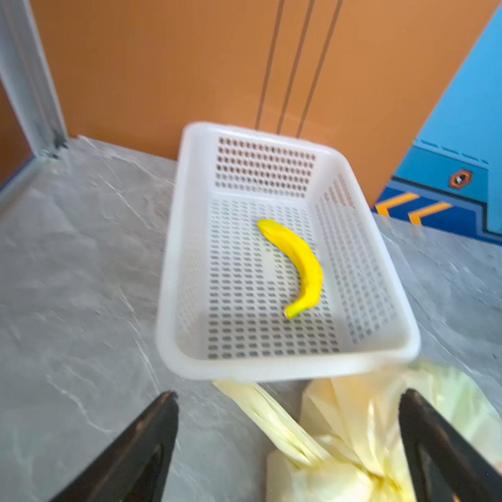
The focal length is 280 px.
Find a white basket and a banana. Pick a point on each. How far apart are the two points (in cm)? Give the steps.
White basket: pixel (251, 176), depth ≈ 48.9 cm
Banana: pixel (276, 232), depth ≈ 43.6 cm
Difference in the image plane ≈ 10.4 cm
Depth difference = 48.9 - 43.6 = 5.3 cm
Distance = √(difference in the image plane² + depth difference²) = √(10.4² + 5.3²) = 11.7 cm
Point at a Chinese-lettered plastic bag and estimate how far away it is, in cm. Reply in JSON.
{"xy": [337, 457], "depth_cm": 23.6}
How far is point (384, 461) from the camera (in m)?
0.217
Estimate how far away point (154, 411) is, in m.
0.082
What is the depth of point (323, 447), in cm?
24.4
